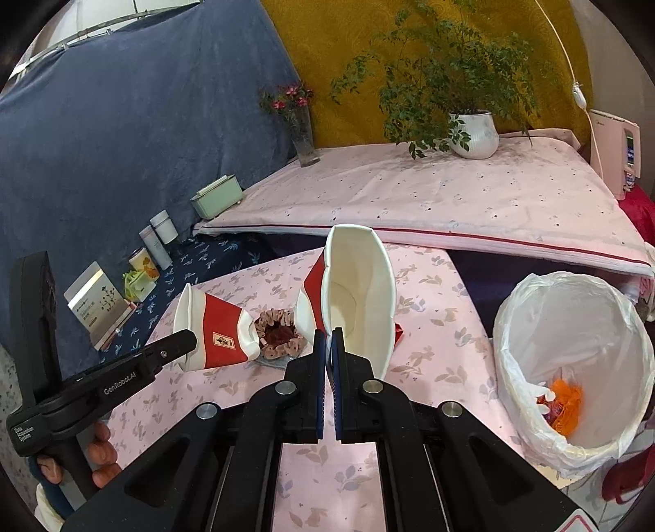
Q1. Find out if the point at (290,167) is farther than 2000 millimeters from the camera
Answer yes or no.
A1. No

Q2. Going by depth from the camera, is the point at (383,296) the nearer one relative to the point at (295,82)? Answer yes or no.
A2. Yes

Q3. Could you check which is nearer to the camera, the point at (348,302) or the point at (536,361)?
A3. Pretty sure it's the point at (348,302).

Q4. Find the distance between the point at (139,377) and the camera. Answer in mm. A rough figure will do.
A4. Roughly 108 millimeters.

Q5. Estimate the camera's range to the point at (134,251). Answer in mm. A rough figure will do.
A5. It's about 794 millimeters away.

Q6. Between the point at (134,251) and the point at (290,167), what's the distance? Answer in mm. A rough figure will do.
A6. About 817 millimeters.

